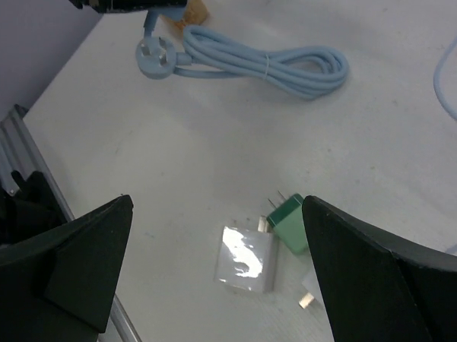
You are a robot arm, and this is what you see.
If the plug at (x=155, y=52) is dragged toward the matte green charger, which side of the plug leads, left or right? -> right
Viewing the camera frame correctly, on which side of the gripper is the plug, left or right? -> left
